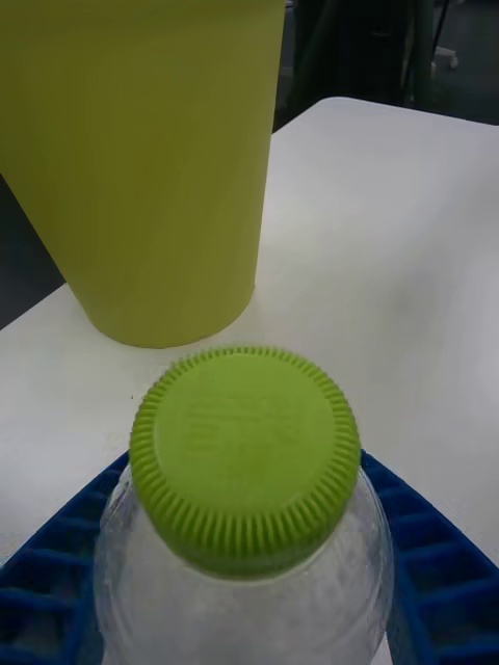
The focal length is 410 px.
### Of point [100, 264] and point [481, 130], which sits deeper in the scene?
point [481, 130]

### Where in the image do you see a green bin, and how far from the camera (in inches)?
[145, 157], 8.0 inches

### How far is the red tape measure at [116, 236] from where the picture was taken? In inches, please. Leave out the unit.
not in the image

